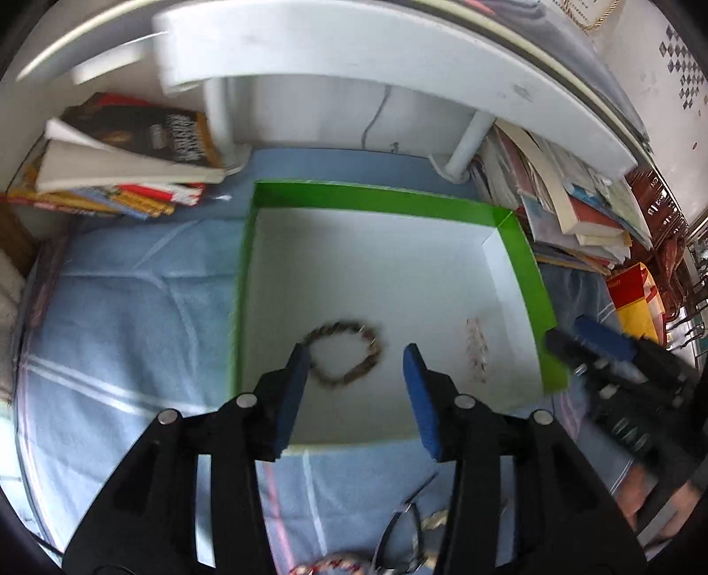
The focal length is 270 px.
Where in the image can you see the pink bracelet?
[477, 349]

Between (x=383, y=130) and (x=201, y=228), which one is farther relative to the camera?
(x=383, y=130)

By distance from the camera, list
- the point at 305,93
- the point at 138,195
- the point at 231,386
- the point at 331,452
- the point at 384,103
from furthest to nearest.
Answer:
the point at 384,103 > the point at 305,93 > the point at 138,195 > the point at 331,452 > the point at 231,386

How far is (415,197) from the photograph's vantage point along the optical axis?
0.808ft

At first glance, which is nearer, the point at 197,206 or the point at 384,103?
the point at 197,206

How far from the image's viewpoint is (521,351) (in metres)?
0.251

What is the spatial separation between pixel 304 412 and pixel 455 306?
0.186 meters

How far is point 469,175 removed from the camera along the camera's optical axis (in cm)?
40.3

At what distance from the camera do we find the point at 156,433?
5.4 centimetres

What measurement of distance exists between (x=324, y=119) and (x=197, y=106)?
0.193m

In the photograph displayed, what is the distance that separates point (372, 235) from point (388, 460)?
0.726 feet

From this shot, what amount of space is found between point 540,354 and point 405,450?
0.538 ft

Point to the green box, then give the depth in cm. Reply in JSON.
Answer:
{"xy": [524, 261], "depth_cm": 25.4}

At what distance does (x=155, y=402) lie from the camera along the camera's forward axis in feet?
0.567

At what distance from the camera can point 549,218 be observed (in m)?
0.266

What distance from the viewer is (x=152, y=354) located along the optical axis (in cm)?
19.2

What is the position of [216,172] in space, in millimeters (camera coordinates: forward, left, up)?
(253, 150, 118)

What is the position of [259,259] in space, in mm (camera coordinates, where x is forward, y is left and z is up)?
(230, 84, 19)

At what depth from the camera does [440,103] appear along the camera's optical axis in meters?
0.344

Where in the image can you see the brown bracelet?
(343, 356)
